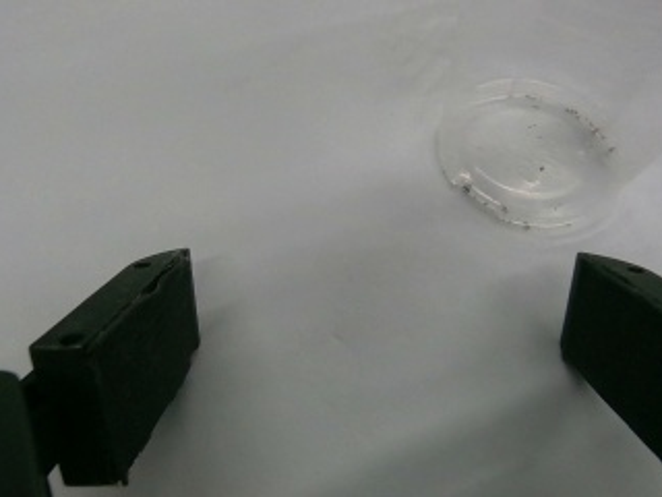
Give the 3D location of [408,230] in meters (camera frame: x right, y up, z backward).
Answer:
(0.020, 0.004, -0.115)

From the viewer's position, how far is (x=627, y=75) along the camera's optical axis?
14.1 cm

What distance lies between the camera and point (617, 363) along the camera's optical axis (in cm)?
7.5

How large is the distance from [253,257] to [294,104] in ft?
0.171

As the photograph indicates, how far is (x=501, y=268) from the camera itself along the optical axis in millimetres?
109

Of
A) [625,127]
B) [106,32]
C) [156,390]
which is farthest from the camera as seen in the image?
[106,32]

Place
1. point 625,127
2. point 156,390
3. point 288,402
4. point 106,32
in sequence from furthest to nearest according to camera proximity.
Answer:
point 106,32 > point 625,127 > point 288,402 > point 156,390

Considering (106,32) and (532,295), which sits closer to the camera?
(532,295)

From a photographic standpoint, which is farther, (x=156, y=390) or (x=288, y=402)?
(x=288, y=402)

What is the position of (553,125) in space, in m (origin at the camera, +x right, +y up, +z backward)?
(0.065, 0.036, -0.130)

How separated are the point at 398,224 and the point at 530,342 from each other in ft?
0.137

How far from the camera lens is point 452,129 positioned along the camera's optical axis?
0.130 meters

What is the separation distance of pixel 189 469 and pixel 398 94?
0.114 metres

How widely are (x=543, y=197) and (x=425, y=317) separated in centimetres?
4.8

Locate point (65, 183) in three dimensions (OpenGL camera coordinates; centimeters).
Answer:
(-7.2, 1.8, -12.3)

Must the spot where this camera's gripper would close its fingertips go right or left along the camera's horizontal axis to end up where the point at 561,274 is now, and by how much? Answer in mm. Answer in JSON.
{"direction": "right", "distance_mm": 45}

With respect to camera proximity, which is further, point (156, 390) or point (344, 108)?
point (344, 108)

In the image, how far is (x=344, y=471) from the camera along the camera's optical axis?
8.9cm

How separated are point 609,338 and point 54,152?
143 millimetres

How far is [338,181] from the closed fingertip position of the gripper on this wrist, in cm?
2.8

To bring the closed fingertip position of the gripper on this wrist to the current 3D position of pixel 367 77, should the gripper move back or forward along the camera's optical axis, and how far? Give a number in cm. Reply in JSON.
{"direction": "forward", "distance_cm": 2.7}

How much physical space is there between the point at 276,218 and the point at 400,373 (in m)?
0.049

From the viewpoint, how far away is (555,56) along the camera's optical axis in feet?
0.474

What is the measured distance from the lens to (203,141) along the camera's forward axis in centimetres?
12.9

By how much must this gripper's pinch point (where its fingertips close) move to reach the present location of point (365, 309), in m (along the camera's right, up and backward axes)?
(-0.003, -0.007, 0.009)

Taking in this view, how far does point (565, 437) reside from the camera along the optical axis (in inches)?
3.59

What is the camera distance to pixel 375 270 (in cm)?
10.9
